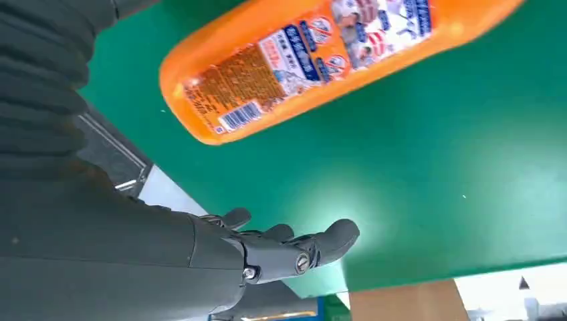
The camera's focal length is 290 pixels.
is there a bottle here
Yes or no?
Yes
